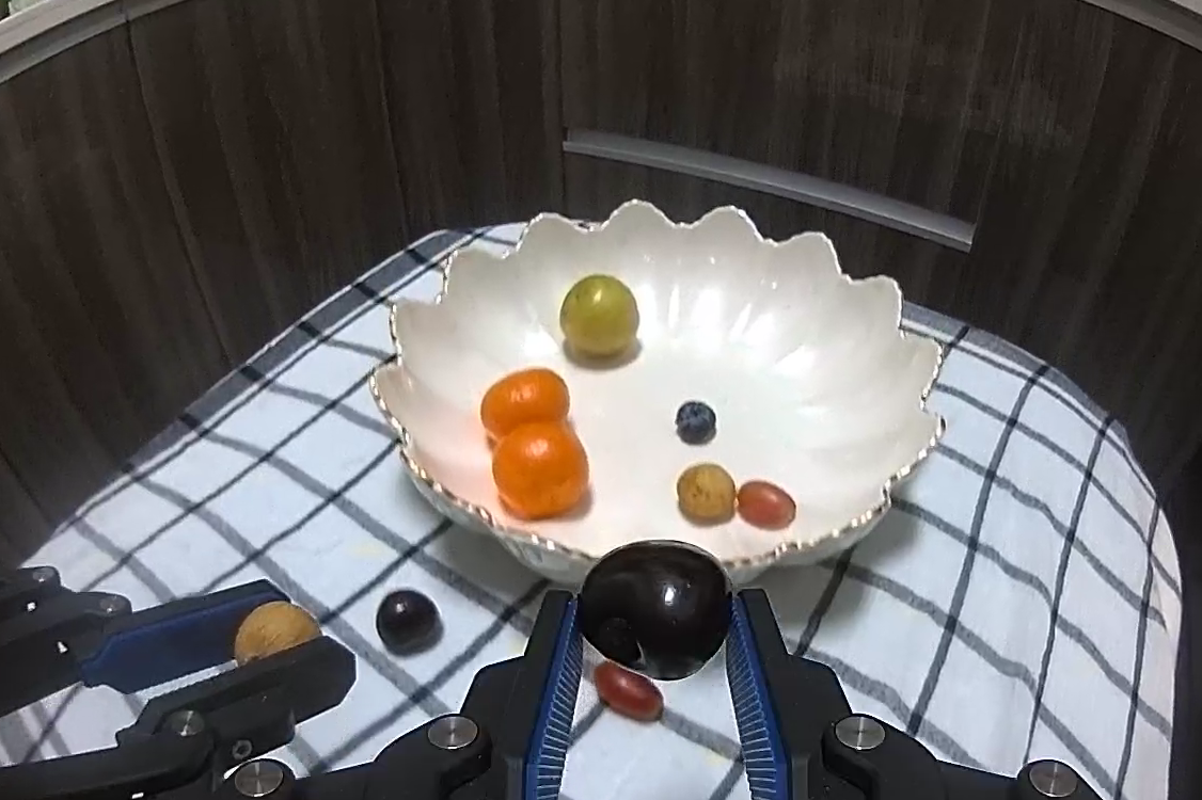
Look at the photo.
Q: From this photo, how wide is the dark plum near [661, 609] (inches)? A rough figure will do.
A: around 1 inch
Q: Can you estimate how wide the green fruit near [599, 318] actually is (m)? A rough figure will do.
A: around 0.05 metres
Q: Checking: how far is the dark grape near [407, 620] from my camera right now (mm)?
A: around 252 millimetres
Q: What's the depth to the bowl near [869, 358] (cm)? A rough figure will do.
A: around 35 centimetres
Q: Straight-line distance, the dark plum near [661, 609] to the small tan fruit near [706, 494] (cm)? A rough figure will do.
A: around 19 centimetres
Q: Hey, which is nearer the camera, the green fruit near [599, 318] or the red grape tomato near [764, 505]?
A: the red grape tomato
